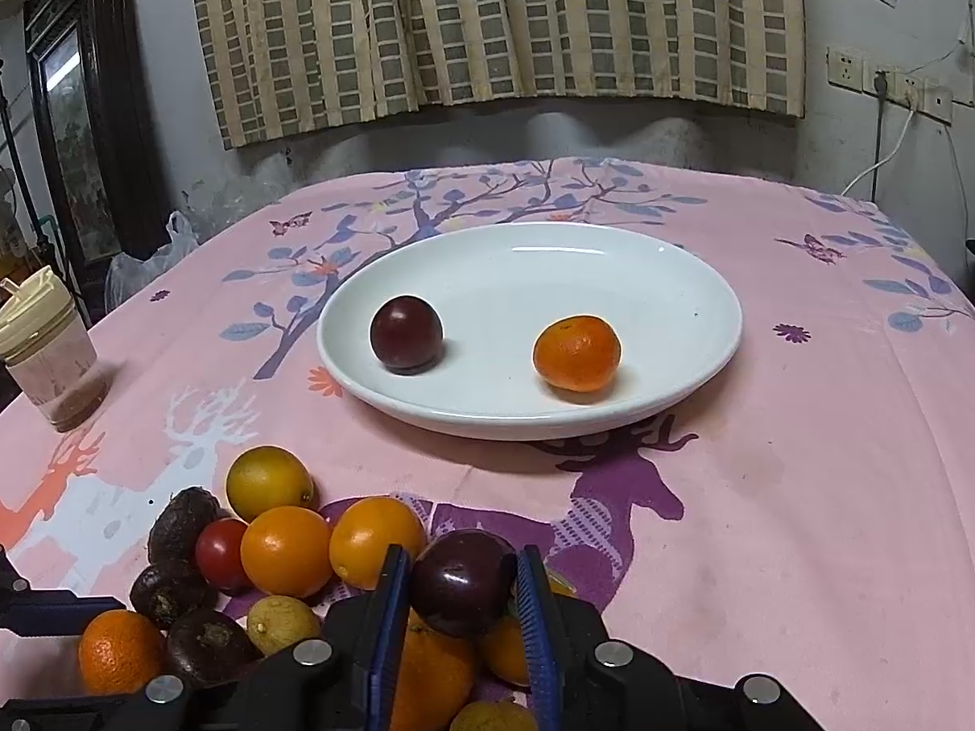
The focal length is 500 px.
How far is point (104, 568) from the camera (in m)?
0.207
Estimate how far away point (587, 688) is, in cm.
7.4
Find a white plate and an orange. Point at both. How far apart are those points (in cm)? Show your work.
White plate: at (499, 284), depth ~ 36.1 cm
Orange: at (373, 524), depth ~ 17.3 cm
Gap in the image plane ~ 15.6 cm
Depth gap = 36.1 - 17.3 = 18.8 cm
Distance = sqrt(gap in the image plane**2 + depth gap**2) = sqrt(15.6**2 + 18.8**2) = 24.4 cm
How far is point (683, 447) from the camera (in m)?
0.215
